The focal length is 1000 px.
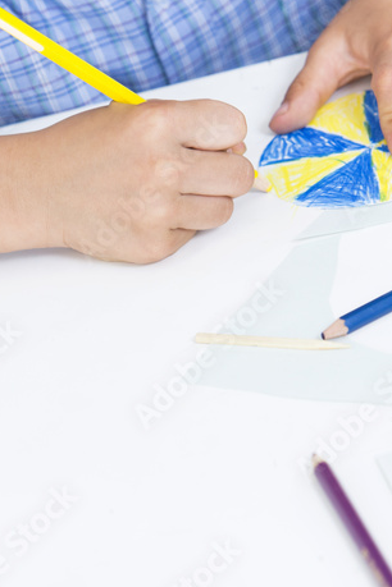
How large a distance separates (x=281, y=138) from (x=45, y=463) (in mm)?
240

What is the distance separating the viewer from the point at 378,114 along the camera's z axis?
0.57 m

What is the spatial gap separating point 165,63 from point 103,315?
308 mm

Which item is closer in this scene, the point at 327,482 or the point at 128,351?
the point at 327,482

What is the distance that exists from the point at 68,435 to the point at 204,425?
0.06 metres

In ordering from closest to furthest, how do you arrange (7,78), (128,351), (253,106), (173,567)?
(173,567) → (128,351) → (253,106) → (7,78)

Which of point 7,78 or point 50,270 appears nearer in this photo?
point 50,270

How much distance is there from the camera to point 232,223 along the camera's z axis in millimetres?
532

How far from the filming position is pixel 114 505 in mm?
414

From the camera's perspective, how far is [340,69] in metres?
0.60

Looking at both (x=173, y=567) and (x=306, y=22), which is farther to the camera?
(x=306, y=22)

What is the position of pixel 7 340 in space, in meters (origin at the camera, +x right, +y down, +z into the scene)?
(-0.09, 0.02, 0.49)

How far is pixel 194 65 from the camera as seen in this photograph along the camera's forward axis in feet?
2.49

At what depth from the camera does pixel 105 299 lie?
0.50 meters

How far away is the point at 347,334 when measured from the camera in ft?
1.49

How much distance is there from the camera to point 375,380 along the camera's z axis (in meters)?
0.43

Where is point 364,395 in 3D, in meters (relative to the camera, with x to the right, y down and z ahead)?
(0.07, 0.04, 0.43)

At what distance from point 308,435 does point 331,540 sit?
49 mm

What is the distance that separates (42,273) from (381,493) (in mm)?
219

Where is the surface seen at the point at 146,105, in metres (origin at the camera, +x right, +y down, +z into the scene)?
(-0.03, -0.10, 0.53)

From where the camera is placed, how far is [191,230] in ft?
1.72

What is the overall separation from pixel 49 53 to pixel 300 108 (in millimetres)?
154

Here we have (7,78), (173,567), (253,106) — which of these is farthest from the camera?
(7,78)
